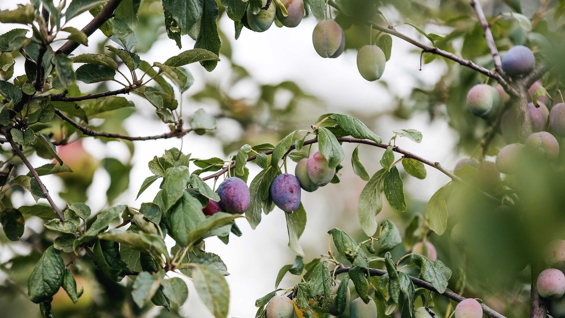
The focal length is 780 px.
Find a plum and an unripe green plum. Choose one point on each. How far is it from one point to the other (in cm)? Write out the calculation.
Plum: at (286, 192), depth ~ 76.6 cm
Unripe green plum: at (329, 39), depth ~ 83.5 cm
Gap across the image ~ 16.8 cm
Depth gap = 83.5 - 76.6 = 6.9 cm
Distance = sqrt(gap across the image**2 + depth gap**2) = sqrt(16.8**2 + 6.9**2) = 18.2 cm
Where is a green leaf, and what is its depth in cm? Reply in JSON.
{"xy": [371, 203], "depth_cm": 81.9}
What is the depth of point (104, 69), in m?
0.74
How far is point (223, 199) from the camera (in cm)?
72.7
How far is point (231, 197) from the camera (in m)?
0.72
